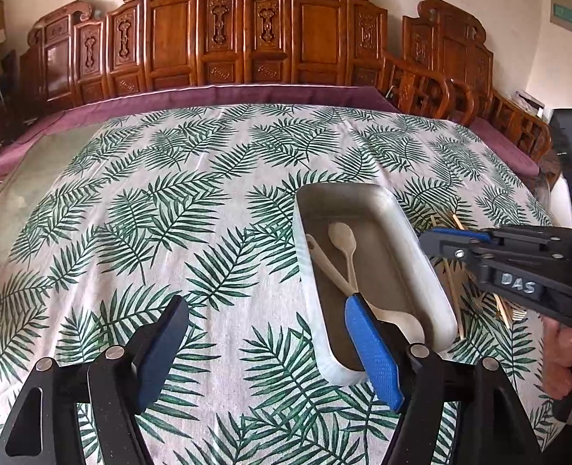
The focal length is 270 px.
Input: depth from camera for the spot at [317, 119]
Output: 56.2 cm.
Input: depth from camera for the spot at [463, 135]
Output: 63.8 cm.
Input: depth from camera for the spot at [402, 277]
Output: 28.2 cm.
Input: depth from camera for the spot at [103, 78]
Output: 95.3 cm.
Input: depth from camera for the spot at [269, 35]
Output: 98.5 cm.
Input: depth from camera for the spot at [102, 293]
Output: 23.8 cm.
